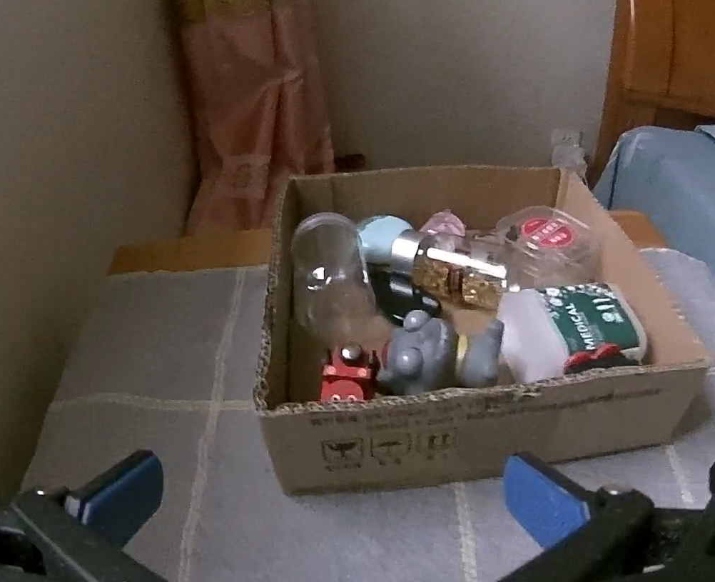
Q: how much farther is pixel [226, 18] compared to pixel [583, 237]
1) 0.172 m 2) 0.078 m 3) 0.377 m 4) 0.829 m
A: 3)
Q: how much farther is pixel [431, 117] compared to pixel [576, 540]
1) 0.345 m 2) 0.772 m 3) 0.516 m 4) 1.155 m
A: 4)
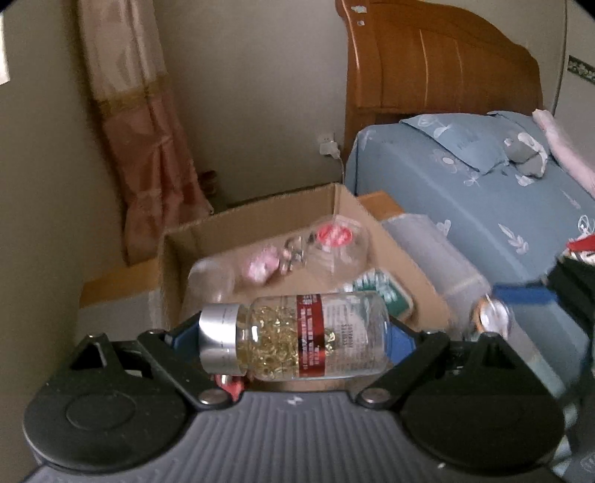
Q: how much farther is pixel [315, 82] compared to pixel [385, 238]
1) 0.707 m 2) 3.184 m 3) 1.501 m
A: 1)
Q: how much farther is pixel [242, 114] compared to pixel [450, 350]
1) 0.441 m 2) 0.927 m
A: 2)
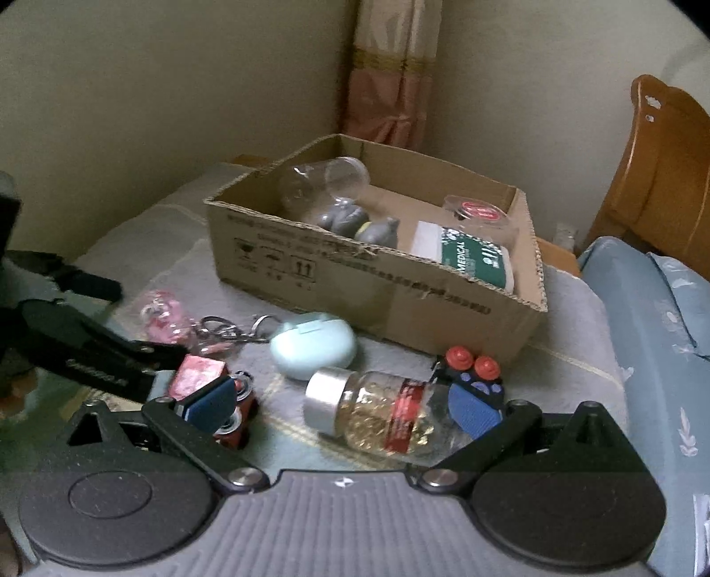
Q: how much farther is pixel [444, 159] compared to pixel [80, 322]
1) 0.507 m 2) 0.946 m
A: 2)
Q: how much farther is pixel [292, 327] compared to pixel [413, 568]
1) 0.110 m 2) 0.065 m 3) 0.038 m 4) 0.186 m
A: 4)
